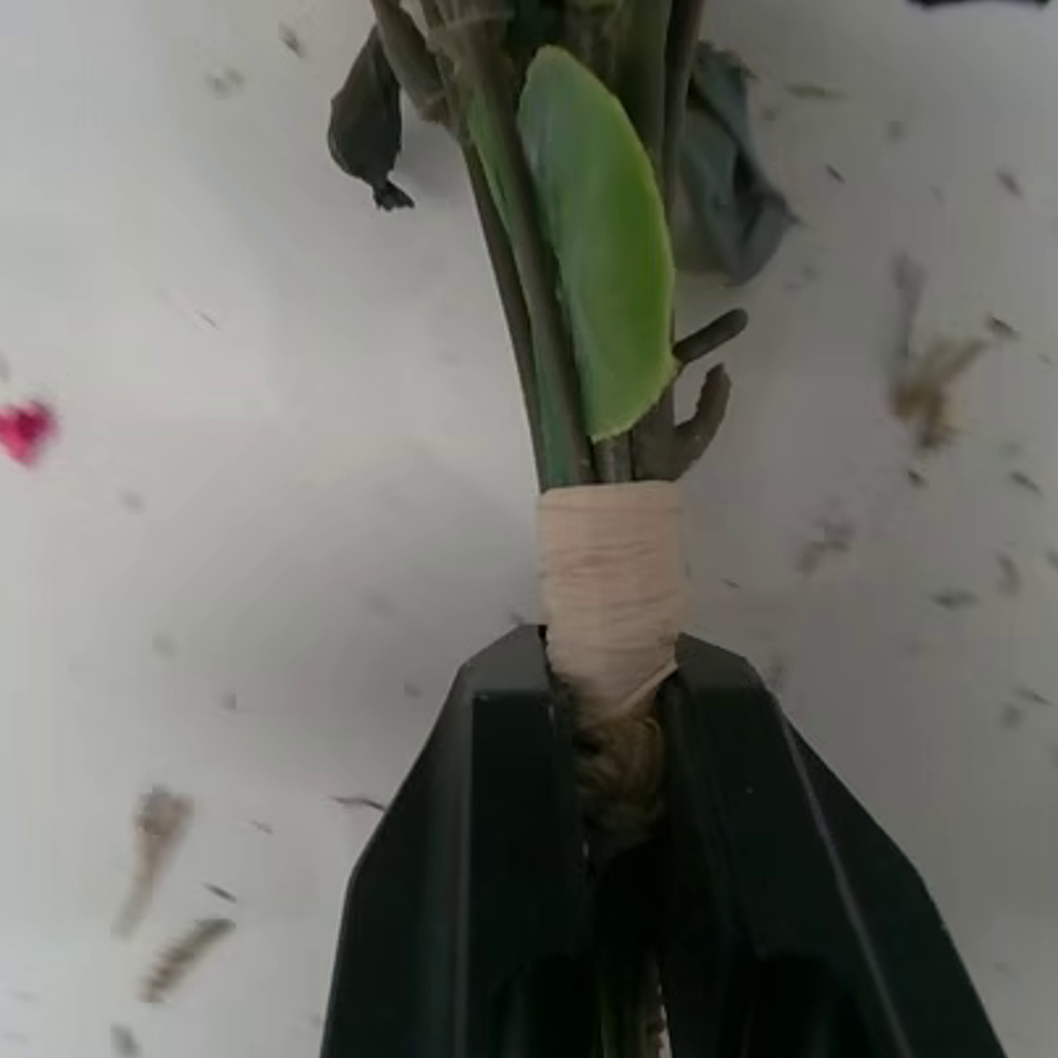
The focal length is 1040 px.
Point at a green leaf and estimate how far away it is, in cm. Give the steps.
Location: (594, 229)
Edges: (564, 49), (646, 410)
Apparent size = √((646 - 564)² + (410 - 49)²) = 370 px
Actual size ≈ 2.9 cm
Depth = focal length × actual size / apparent size = 1040 × 2.9 / 370 = 8.2 cm
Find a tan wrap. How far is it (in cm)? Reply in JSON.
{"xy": [607, 586], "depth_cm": 8.3}
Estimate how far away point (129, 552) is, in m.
0.119
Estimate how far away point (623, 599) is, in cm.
8.3
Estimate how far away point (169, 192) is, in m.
0.122
